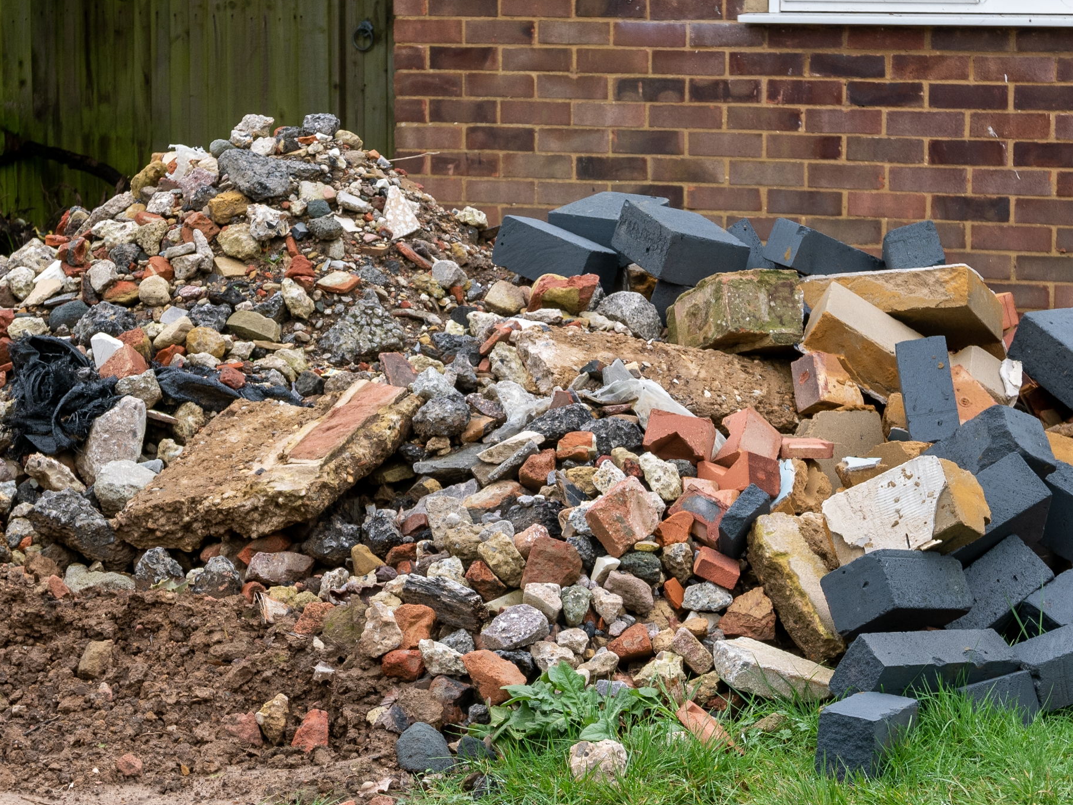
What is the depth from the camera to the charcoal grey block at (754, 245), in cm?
557.8
